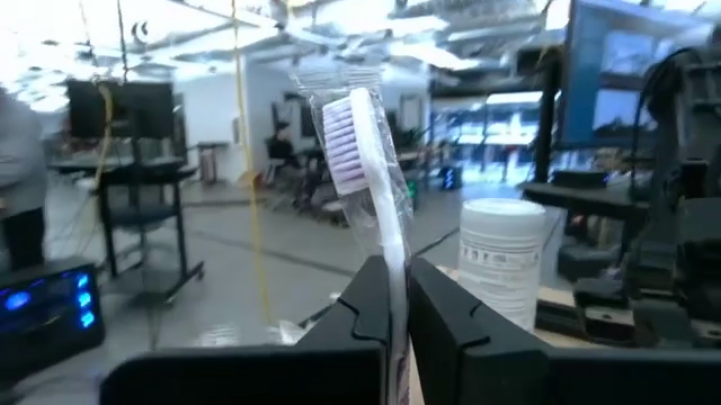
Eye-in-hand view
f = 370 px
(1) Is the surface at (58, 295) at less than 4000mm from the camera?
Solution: Yes
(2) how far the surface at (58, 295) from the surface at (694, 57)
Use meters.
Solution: Around 2.532m
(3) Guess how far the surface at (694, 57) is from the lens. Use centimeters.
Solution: Around 41.2cm
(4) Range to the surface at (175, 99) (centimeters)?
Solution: Around 227.0cm
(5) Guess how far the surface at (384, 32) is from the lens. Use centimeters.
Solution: Around 547.5cm
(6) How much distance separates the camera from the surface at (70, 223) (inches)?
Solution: Around 135.3in
